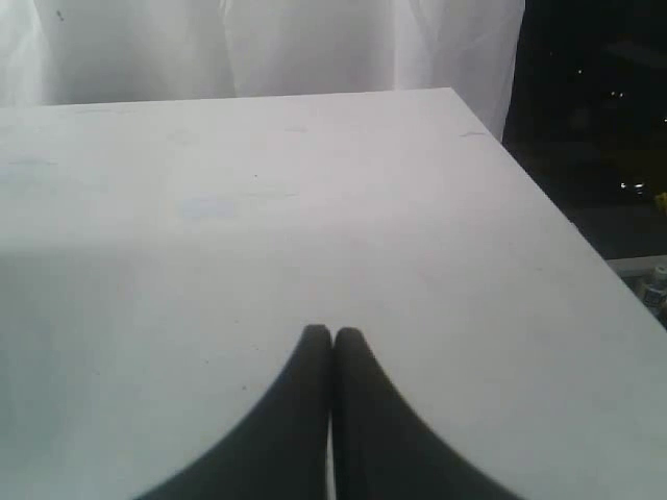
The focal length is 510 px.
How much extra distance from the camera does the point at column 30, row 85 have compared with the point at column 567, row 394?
0.439 metres
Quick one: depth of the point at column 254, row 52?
0.752 metres
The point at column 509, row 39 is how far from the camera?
0.812 metres
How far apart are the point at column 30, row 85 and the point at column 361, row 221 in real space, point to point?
0.567 metres
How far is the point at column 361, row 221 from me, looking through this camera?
0.446 metres
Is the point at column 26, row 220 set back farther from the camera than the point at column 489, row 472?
Yes
